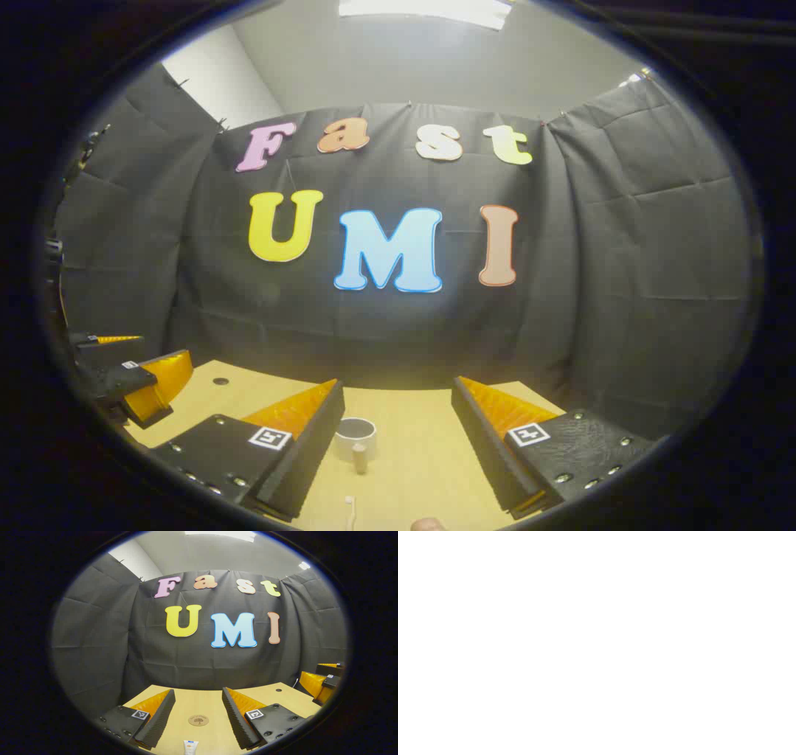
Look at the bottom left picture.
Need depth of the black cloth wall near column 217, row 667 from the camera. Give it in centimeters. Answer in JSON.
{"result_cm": 85.4}
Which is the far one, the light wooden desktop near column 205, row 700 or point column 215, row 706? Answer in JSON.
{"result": "light wooden desktop near column 205, row 700"}
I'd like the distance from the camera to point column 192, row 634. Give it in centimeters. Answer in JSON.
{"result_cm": 90.7}
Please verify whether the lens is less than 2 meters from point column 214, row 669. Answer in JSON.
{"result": true}
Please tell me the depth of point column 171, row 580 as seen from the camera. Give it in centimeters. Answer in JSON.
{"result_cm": 96.8}
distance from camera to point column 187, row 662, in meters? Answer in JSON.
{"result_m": 0.888}
